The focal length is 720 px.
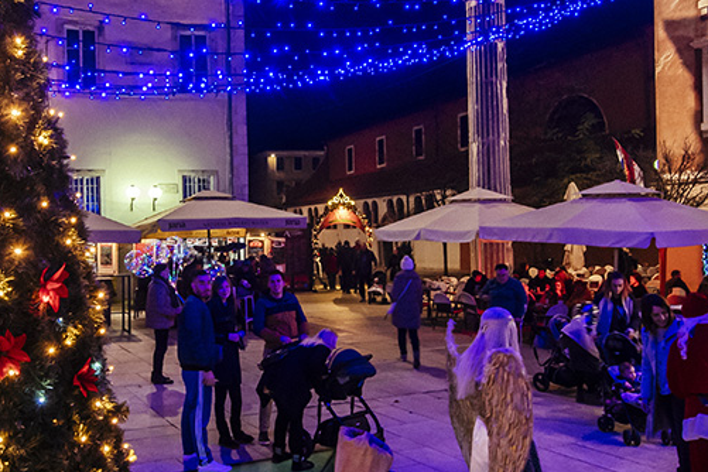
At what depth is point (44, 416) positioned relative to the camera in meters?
2.05

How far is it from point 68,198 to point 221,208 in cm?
1064

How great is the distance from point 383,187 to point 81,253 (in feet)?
99.0

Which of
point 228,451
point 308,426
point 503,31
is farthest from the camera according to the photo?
point 503,31

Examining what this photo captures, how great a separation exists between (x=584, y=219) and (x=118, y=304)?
43.8 ft

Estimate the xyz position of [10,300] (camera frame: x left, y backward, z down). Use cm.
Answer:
(104, -203, 19)

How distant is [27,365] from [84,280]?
41 cm

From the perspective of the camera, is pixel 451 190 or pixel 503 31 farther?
pixel 451 190

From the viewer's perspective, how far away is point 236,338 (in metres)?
7.52

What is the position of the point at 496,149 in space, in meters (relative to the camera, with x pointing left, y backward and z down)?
(-3.34, -18.38, -2.19)

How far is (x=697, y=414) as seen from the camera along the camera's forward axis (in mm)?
5511

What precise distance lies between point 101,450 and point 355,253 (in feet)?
65.5

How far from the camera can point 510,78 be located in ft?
82.8

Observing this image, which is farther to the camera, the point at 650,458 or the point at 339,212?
the point at 339,212

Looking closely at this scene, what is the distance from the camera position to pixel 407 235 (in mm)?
12492

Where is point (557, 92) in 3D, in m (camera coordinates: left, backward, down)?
(-6.24, -24.03, -4.64)

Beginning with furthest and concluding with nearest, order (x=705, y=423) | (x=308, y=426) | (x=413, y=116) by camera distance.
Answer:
(x=413, y=116), (x=308, y=426), (x=705, y=423)

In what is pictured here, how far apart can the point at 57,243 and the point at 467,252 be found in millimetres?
21887

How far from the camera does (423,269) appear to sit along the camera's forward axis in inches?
1102

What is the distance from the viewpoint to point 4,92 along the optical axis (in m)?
2.13

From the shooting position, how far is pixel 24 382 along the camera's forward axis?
2.01m

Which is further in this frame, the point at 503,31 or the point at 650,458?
the point at 503,31

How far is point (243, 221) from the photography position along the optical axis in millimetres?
12669
